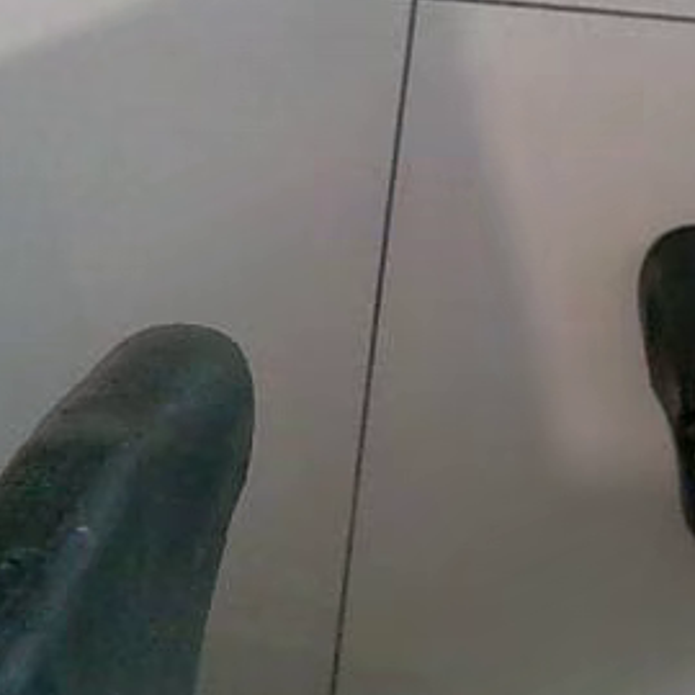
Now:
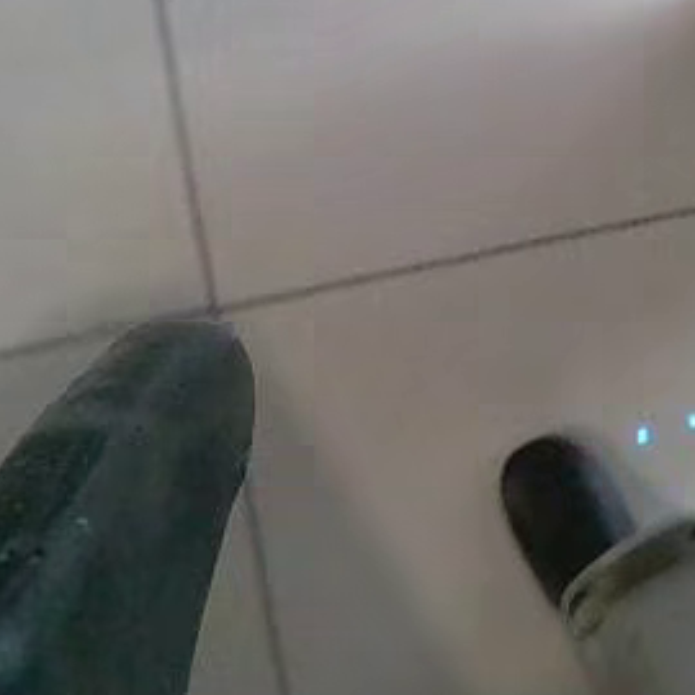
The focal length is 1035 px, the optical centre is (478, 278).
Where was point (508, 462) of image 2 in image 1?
[659, 240]
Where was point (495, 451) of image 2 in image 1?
[651, 226]
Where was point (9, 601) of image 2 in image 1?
on the gripper
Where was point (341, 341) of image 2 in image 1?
[532, 64]
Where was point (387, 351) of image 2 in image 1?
[575, 89]
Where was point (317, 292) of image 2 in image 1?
[523, 9]
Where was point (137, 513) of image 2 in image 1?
on the gripper
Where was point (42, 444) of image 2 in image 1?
on the gripper
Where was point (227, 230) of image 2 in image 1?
out of view
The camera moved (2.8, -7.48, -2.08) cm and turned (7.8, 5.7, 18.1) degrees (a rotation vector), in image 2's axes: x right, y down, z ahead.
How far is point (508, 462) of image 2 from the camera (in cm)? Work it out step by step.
In image 1: (659, 240)
Lens distortion: small
Corrected for the turn = (659, 240) rotated by (-7.8, -5.7, -18.1) degrees = (558, 341)
Parallax in y = 341 - 462 = -121 px
Pixels from centre = 341 - 278 = 63 px
Depth = (focal length · move down - pixels from centre · move ahead) / parallax = (1035 · (-7.48) - 63 · (-2.08)) / (-121) = (-7741.8 - (-131.04)) / (-121) = -7610.76 / (-121) = 62.9 cm
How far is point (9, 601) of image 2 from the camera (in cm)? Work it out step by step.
In image 1: it moves with the camera, so can't triangulate
Depth ≈ 6.0 cm
